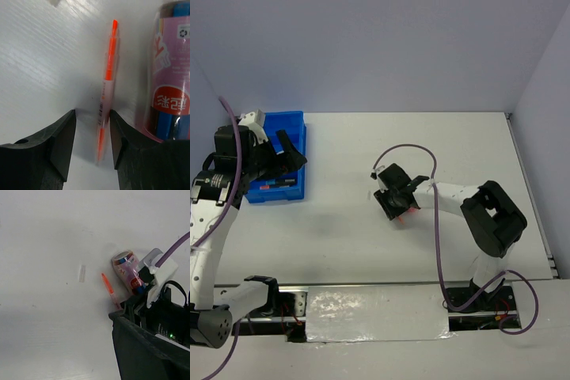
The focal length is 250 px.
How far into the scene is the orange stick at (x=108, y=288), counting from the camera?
The camera is 20.4 inches from the orange stick at (x=108, y=288).
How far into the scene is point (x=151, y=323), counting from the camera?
The camera is 16.3 inches from point (x=151, y=323).
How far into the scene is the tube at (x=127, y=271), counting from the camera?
The camera is 19.7 inches from the tube at (x=127, y=271).
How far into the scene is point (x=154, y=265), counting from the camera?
The camera is 14.9 inches from point (x=154, y=265).
